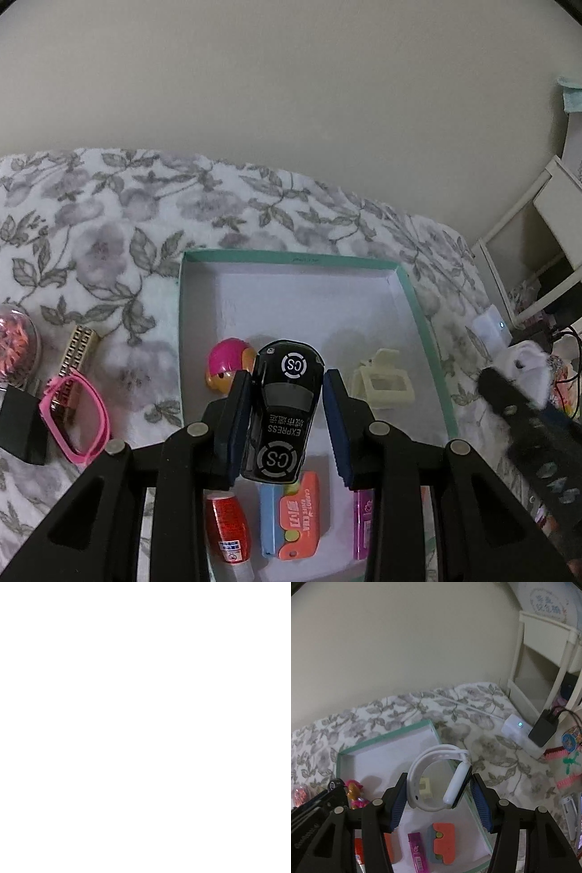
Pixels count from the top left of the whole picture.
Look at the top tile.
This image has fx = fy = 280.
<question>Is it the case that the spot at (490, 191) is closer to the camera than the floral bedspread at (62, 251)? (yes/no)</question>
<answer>No</answer>
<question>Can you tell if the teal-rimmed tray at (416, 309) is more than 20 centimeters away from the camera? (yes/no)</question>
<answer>Yes</answer>
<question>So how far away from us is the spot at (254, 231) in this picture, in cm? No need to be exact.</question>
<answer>29 centimeters</answer>
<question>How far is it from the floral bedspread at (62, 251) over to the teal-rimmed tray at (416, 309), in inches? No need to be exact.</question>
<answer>15 inches</answer>
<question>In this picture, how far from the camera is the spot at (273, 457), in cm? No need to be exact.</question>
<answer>10 centimeters</answer>
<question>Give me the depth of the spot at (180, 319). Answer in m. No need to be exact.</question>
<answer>0.18 meters</answer>
